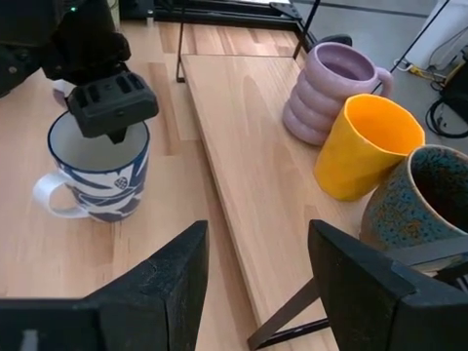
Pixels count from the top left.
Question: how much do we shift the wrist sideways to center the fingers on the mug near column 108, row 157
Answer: left: 13.3 centimeters

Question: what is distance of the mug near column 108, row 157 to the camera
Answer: 30.9 centimeters

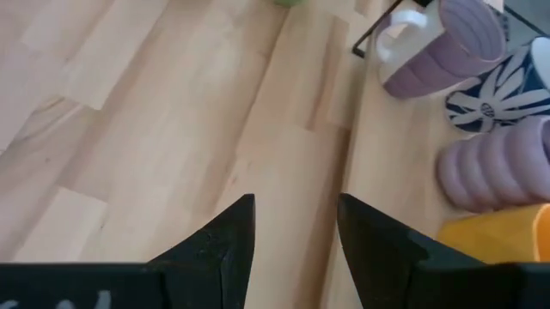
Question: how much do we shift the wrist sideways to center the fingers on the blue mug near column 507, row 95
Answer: right: 24.1 centimeters

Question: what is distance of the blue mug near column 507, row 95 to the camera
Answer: 29.6 centimeters

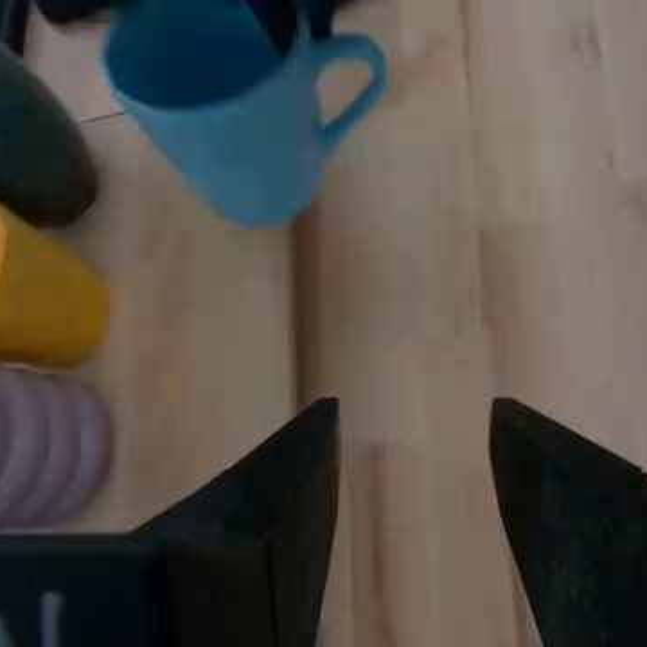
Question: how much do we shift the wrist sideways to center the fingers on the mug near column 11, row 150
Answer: left: 20.7 centimeters

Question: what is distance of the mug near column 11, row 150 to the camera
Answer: 31.4 centimeters

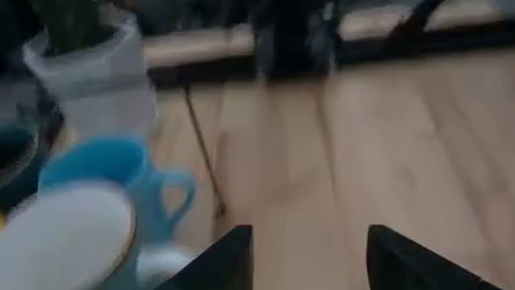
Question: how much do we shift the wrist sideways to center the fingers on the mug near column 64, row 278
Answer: left: 11.4 centimeters

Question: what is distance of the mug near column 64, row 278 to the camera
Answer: 21.0 centimeters

